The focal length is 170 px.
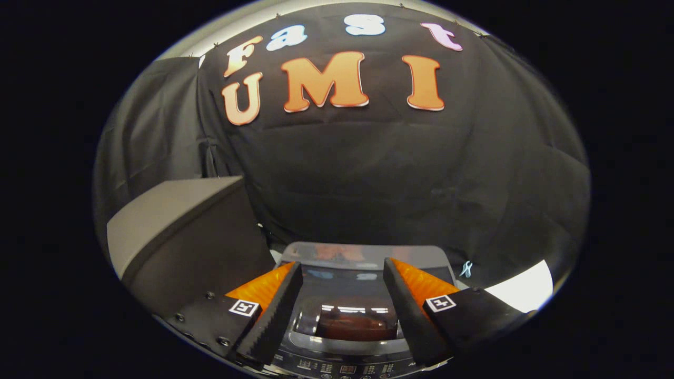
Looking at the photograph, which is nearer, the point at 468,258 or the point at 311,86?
the point at 311,86

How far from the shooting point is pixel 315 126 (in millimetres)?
678

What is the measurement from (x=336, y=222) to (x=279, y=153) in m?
0.51

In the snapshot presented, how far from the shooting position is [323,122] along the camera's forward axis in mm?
665

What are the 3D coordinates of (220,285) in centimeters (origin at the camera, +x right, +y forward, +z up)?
(-20.9, 18.9, -18.4)

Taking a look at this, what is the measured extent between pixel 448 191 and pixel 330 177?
578 mm

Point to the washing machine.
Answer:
(343, 295)

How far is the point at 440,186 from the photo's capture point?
2.293 ft

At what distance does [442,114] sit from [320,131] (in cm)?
53.8

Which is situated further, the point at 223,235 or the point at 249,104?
the point at 249,104

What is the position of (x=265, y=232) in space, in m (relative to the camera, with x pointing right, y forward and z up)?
(-0.603, 1.215, -0.364)

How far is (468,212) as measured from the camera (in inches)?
28.15

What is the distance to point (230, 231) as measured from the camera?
247mm

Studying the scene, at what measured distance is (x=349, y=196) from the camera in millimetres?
819

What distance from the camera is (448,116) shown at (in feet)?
1.77

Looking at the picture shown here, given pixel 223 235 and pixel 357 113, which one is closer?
pixel 223 235

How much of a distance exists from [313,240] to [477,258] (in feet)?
3.81

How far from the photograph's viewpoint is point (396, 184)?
0.74 meters
